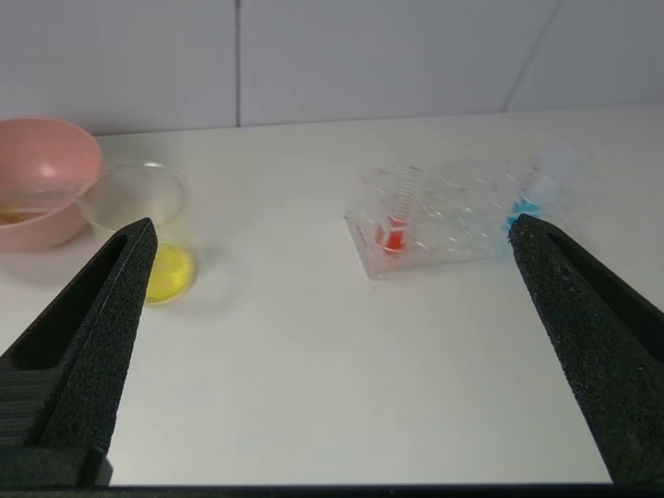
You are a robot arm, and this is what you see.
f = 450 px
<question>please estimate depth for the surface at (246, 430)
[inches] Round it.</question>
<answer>14</answer>
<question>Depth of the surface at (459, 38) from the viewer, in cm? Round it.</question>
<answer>56</answer>
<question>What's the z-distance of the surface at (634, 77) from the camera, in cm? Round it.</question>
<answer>71</answer>
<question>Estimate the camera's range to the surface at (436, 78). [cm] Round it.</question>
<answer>60</answer>
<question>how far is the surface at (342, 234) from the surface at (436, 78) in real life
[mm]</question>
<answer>270</answer>
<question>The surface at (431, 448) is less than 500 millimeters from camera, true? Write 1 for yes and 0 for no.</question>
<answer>1</answer>
